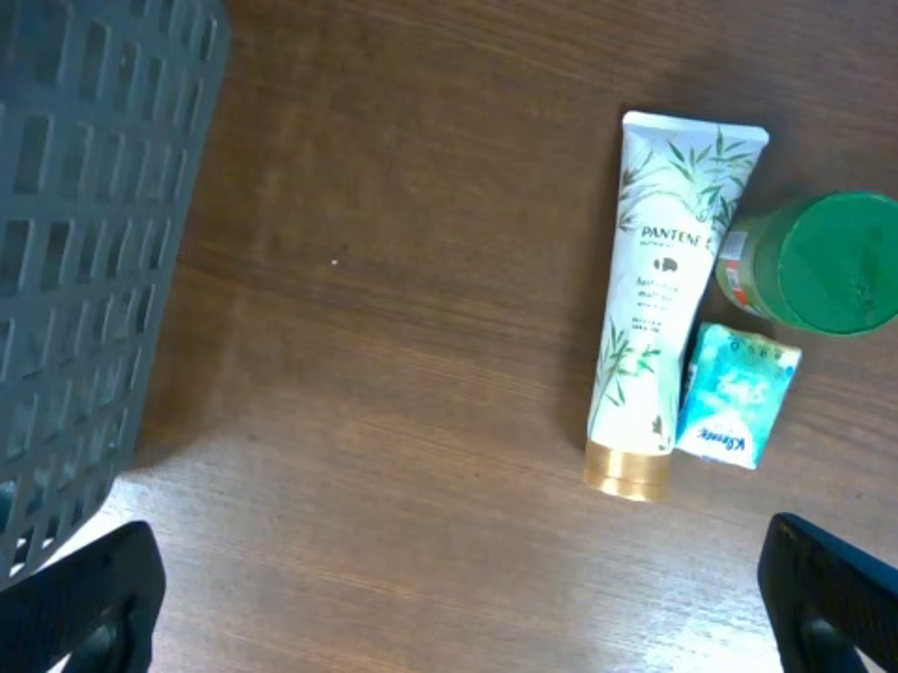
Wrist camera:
Out of the green-lidded jar located at x=820, y=268 and the pale green pouch located at x=745, y=365, the one further from the camera is the pale green pouch.
Between the grey basket located at x=42, y=96 and the tube located at x=691, y=157, the more distant from the lens is the tube.
Tip to tip, the pale green pouch located at x=745, y=365 measures about 7.4cm.
The width of the pale green pouch located at x=745, y=365 is 5.1cm.
